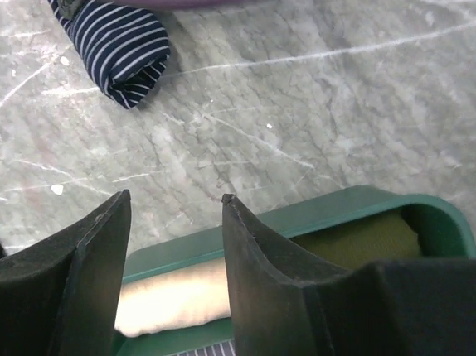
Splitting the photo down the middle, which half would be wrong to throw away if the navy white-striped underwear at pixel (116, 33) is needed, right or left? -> left
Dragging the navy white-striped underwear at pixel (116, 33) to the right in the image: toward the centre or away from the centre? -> toward the centre
